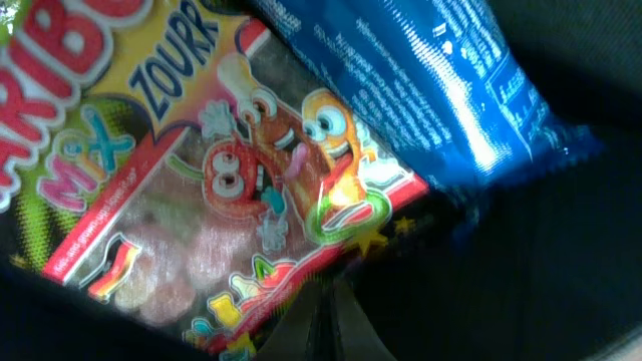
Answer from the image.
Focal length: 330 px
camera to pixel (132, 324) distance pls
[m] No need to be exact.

roughly 0.13 meters

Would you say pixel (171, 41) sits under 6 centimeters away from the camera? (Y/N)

N

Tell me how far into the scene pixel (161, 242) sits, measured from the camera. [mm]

roughly 117 millimeters

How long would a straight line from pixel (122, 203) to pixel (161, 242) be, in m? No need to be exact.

roughly 0.02 meters

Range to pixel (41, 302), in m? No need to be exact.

roughly 0.12 meters

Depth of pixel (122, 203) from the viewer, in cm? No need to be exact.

roughly 11 centimeters

